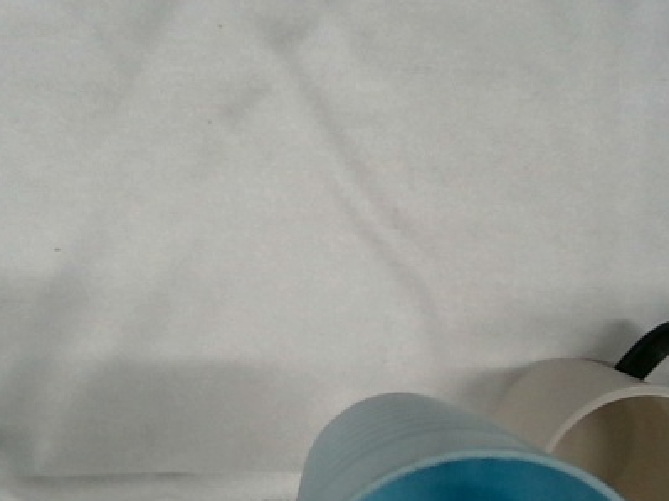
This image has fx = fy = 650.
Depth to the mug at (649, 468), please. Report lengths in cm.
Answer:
~30.8 cm
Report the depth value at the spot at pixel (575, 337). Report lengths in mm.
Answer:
~343 mm
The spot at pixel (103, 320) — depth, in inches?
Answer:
~13.3 in
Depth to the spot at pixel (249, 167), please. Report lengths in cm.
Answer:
~33.9 cm
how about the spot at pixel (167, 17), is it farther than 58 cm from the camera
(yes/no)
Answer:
no
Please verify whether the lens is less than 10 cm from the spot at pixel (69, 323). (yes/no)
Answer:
no
